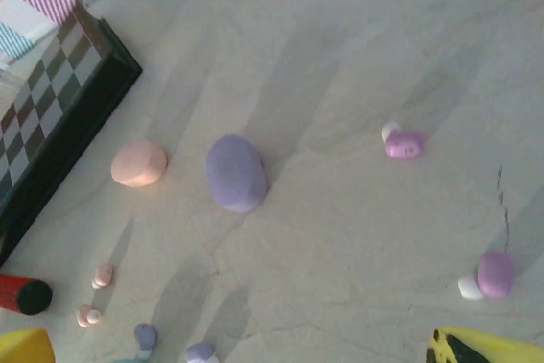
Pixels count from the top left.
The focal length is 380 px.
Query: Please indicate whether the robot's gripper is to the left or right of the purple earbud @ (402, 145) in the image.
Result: left
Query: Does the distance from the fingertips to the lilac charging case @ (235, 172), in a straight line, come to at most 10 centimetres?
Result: no
